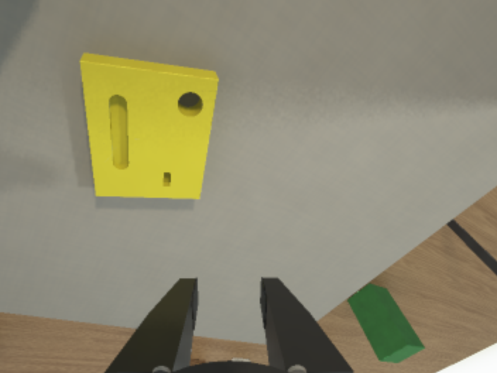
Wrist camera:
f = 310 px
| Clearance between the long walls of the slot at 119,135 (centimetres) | 1.0 |
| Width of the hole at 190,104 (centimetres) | 1.5 |
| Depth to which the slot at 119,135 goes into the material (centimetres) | 0.6 |
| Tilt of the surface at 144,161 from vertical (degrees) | 90 |
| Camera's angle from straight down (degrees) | 40 |
